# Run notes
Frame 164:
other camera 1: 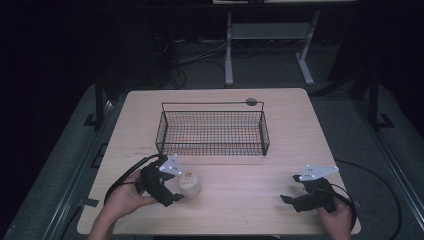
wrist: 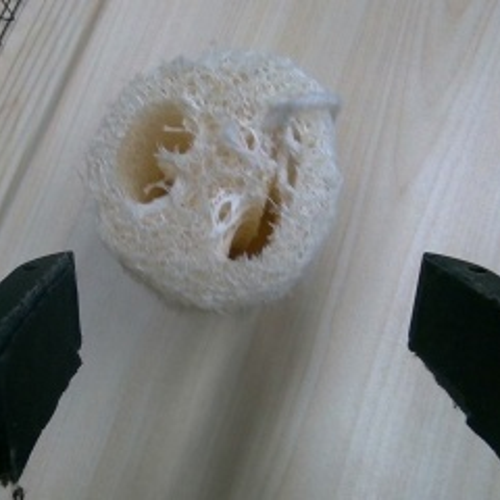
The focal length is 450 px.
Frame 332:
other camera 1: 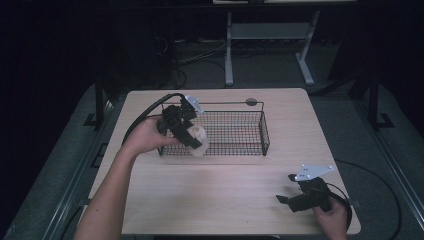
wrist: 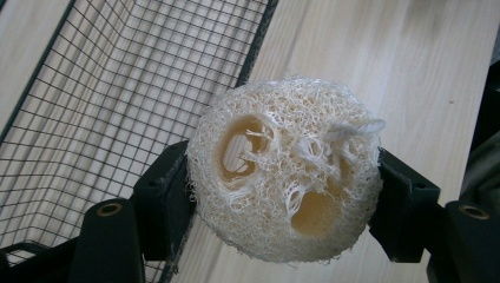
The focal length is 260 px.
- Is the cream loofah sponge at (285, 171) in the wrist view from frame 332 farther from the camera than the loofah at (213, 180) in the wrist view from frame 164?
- no
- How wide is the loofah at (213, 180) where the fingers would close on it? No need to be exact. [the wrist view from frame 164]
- 0.06 meters
